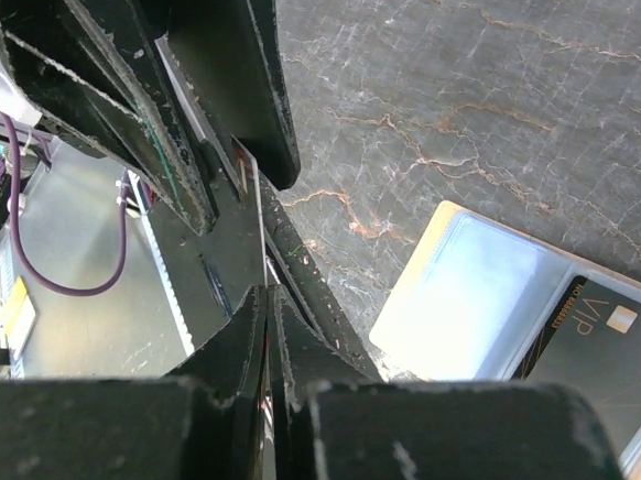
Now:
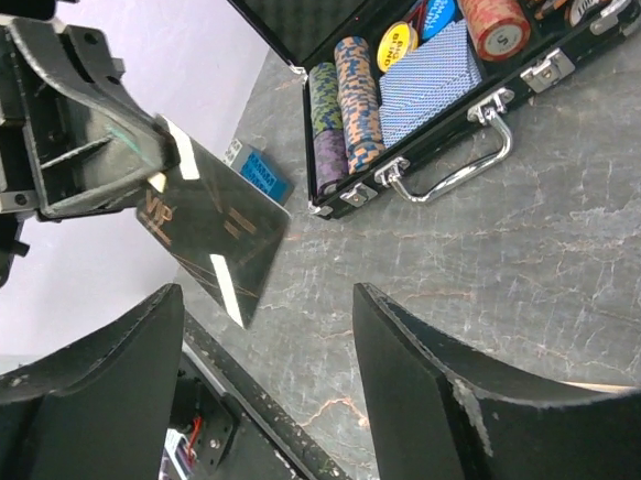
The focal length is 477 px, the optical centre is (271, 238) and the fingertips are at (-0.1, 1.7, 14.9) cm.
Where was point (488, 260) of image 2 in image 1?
[600, 94]
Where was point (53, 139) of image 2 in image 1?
out of view
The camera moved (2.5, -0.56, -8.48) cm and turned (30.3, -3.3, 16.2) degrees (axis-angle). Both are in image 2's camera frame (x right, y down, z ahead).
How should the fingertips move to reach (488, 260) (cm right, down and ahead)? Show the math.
Same point in image 1: (600, 94)
Lens distortion: small
Without the rotation = (600, 94) rotated by (-30.3, 3.3, -16.2) degrees = (602, 260)
Shift in x = 602 - 488 = 114 px
Pixels from centre = 602 - 271 = 331 px
Depth = (focal length * move right - pixels from centre * move ahead) / shift = (477 * 2.5 - 331 * (-8.48)) / 114 = (1192.5 - (-2806.88)) / 114 = 3999.38 / 114 = 35.1 cm
Right of the camera = (x - centre x) * depth / focal length = (488 - 271) * 35.1 / 477 = 16.0 cm
Down from the camera = (y - centre y) * depth / focal length = (260 - 238) * 35.1 / 477 = 1.6 cm
From the fingertips = (right, down, depth) - fingertips = (16.0, 1.6, 35.1) - (-0.1, 1.7, 14.9) = (16.1, -0.1, 20.2) cm
Between the fingers? no
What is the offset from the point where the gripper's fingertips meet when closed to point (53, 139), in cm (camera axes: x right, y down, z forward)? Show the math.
Same point in image 1: out of view, so can't triangulate
Depth by eye ≈ 23.7 cm
Right of the camera = (x - centre x) * depth / focal length = (53 - 271) * 23.7 / 477 = -10.8 cm
Down from the camera = (y - centre y) * depth / focal length = (139 - 238) * 23.7 / 477 = -4.9 cm
From the fingertips = (right, down, depth) - fingertips = (-10.8, -4.9, 23.7) - (-0.1, 1.7, 14.9) = (-10.7, -6.6, 8.8) cm
Between the fingers? no
